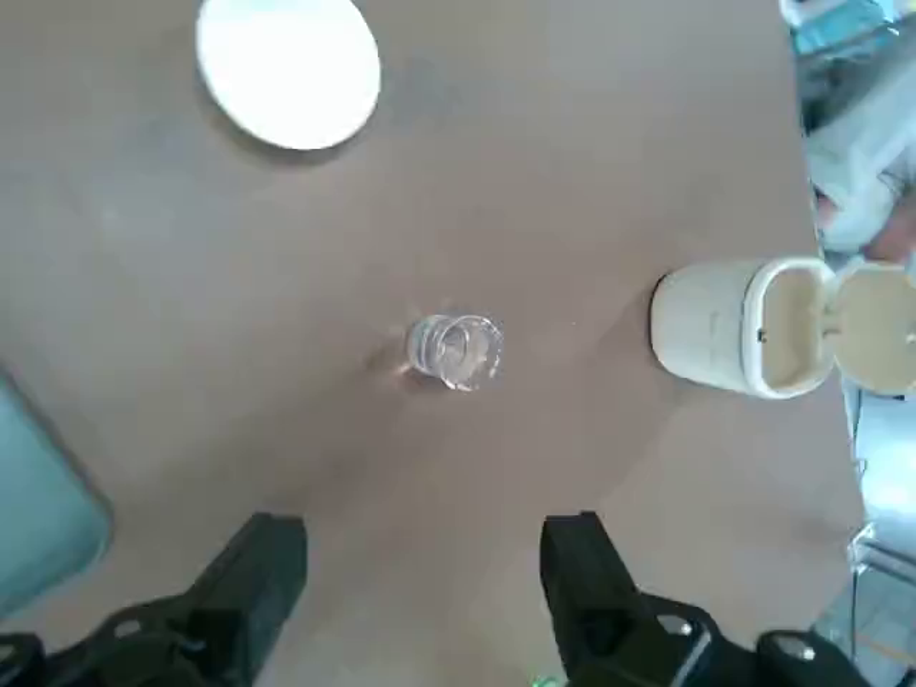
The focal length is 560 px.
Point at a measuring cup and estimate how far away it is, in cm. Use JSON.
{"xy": [454, 351], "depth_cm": 50.2}
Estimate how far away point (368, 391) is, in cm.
47.3
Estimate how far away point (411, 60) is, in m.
0.46
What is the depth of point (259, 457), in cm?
43.8
